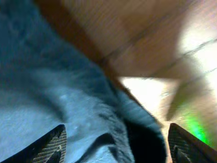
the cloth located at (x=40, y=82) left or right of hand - Left.
